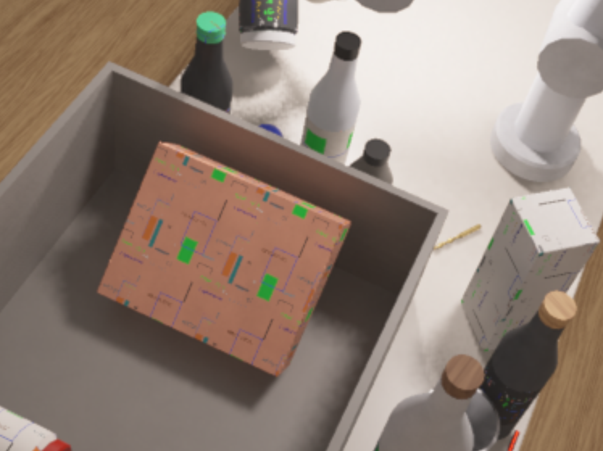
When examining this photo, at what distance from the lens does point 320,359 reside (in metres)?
1.063

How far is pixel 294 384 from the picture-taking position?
104.2 cm

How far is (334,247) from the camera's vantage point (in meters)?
0.983

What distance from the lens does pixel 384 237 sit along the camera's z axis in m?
1.057

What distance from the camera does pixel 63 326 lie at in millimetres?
1049

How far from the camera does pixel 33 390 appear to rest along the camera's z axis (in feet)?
3.288

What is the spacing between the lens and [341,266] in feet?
3.714

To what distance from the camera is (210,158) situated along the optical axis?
3.568ft
